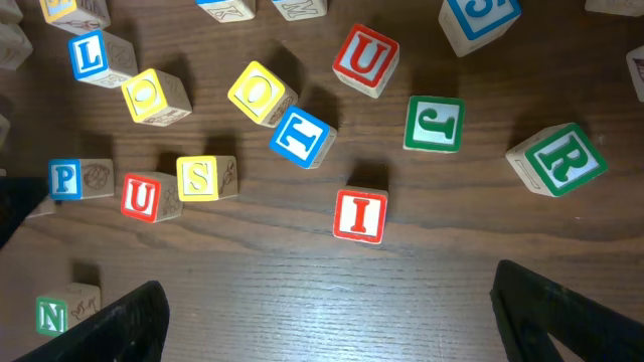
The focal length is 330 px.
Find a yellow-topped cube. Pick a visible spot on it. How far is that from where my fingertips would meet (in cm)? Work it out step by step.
Where the fingertips would meet: at (318, 299), depth: about 9.5 cm
Yellow-topped cube: at (263, 96), depth: about 20.5 cm
Forward = object depth - fingertip depth = 20.5 - 9.5 = 11.0 cm
Right of the fingertips: about -3.5 cm
Down from the fingertips: about -8.7 cm
Straight-line distance = sqrt(forward^2 + right^2 + down^2) = sqrt(11.0^2 + (-3.5)^2 + (-8.7)^2) = 14.5 cm
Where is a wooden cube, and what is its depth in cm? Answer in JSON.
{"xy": [67, 305], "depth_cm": 25.0}
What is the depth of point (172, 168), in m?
0.256
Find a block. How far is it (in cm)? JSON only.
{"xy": [557, 161], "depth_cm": 17.1}
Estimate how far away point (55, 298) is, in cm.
25.4
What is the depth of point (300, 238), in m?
0.236
